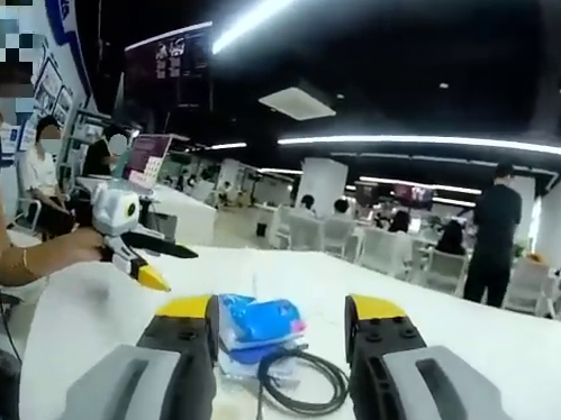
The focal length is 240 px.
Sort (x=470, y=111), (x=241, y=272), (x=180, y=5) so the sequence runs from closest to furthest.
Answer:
(x=241, y=272) < (x=180, y=5) < (x=470, y=111)

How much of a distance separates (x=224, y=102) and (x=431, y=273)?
4675mm

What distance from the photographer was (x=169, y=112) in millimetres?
888

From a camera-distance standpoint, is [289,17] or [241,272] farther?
[289,17]

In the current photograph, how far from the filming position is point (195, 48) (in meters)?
0.70

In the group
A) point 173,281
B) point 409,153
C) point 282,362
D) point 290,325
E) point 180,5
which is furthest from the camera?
point 409,153

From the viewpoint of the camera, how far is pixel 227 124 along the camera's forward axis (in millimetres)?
5391

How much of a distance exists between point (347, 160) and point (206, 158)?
3.24 metres

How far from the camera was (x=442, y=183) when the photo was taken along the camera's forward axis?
4.47 m

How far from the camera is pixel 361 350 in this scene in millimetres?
68

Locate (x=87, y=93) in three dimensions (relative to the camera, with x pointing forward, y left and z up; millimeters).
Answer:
(3461, 4288, 2465)

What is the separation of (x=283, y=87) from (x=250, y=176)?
8.048 feet

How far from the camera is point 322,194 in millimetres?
5005

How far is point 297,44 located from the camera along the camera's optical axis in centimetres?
244.1

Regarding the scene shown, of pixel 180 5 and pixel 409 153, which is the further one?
pixel 409 153

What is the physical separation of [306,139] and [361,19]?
318.8cm

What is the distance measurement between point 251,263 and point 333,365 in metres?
0.56

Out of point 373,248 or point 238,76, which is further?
point 238,76

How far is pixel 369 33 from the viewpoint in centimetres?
195.3

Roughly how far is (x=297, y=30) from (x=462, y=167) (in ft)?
14.98

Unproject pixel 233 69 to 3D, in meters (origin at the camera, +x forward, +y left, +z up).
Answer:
(3.217, 0.743, 2.208)

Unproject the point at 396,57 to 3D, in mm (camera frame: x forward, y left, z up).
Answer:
(2208, -1431, 1821)

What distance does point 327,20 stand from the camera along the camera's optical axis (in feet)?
6.34
